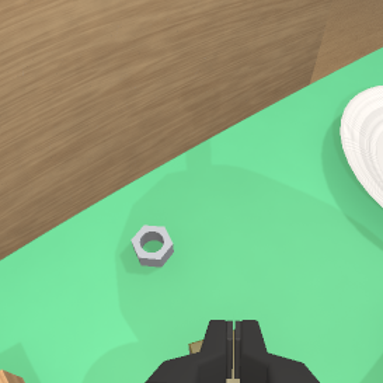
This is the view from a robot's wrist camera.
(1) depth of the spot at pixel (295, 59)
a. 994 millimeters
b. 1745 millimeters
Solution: a.
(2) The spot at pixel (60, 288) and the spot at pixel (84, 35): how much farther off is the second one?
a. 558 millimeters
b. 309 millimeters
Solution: b.
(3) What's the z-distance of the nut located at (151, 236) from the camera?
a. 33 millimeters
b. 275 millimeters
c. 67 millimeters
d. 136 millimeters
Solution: b.
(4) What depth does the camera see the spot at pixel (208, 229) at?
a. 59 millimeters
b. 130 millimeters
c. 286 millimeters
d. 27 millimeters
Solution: c.
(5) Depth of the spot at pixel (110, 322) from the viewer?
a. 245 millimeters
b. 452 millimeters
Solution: a.
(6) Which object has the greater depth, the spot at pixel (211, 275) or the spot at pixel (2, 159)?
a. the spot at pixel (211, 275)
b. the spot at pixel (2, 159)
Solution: b.
